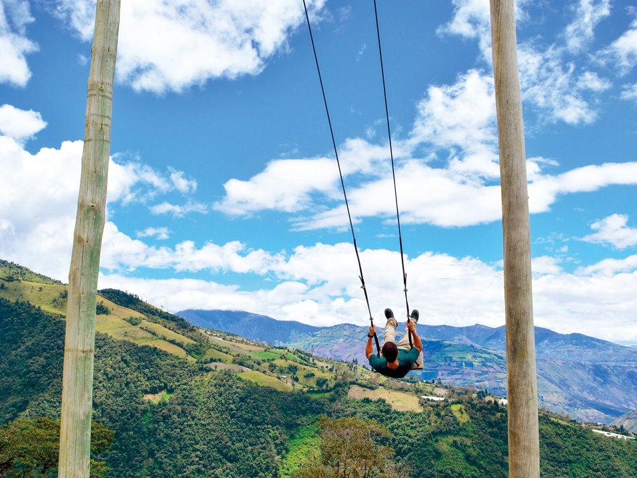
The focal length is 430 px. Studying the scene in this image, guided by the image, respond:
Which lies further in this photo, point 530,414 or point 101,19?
point 101,19

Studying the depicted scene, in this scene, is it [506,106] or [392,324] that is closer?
[506,106]

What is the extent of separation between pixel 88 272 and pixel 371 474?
36019 mm

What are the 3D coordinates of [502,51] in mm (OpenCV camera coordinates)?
(1203, -1211, 2808)

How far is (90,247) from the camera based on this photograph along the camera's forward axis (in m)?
2.87

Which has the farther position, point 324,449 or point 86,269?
point 324,449

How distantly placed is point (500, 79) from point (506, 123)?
0.31 meters

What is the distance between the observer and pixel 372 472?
1292 inches

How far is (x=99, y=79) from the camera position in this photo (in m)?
3.04

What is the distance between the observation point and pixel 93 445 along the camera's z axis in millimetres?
26381

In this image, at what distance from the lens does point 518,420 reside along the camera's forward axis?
2386 mm

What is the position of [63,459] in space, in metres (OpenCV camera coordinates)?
(-1.51, 1.31, 2.56)

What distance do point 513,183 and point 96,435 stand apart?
105ft

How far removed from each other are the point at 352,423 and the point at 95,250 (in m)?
32.1

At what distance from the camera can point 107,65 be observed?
313 cm

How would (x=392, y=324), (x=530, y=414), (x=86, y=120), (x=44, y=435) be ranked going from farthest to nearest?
(x=44, y=435), (x=392, y=324), (x=86, y=120), (x=530, y=414)

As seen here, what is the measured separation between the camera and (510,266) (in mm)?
2508

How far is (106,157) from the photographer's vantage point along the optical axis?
9.78 feet

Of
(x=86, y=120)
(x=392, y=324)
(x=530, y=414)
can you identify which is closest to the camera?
(x=530, y=414)

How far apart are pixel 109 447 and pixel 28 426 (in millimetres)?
6292

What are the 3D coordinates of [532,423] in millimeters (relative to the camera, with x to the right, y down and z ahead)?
(1239, 1067, 2423)

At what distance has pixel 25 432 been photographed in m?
27.0

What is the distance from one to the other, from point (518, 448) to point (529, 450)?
58 mm
